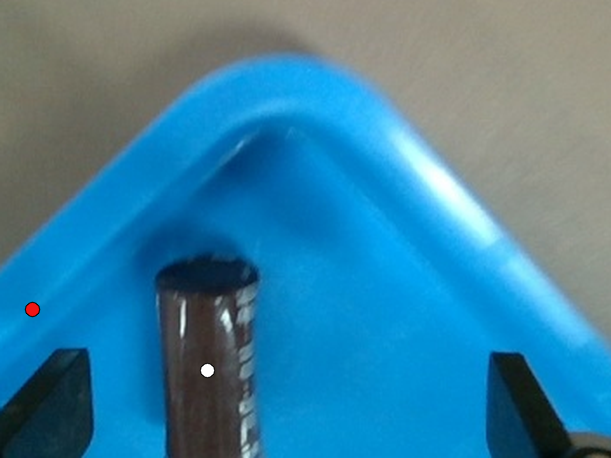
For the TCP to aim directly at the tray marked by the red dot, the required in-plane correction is 0.065 metres to the left and 0.018 metres up.
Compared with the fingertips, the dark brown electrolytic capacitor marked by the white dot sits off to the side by 0.024 metres to the left.
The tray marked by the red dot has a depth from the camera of 0.169 metres.
